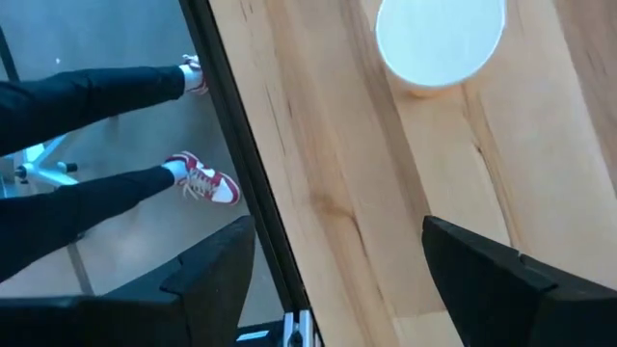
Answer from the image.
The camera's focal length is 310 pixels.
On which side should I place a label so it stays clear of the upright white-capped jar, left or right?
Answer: left
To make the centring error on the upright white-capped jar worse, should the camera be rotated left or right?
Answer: left
